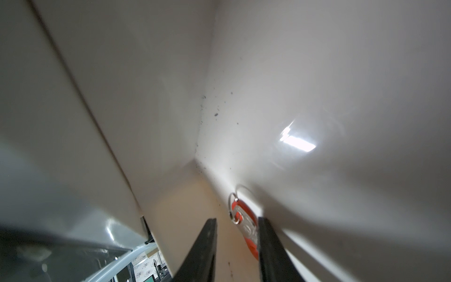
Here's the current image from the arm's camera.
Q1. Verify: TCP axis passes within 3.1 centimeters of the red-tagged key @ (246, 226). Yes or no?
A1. Yes

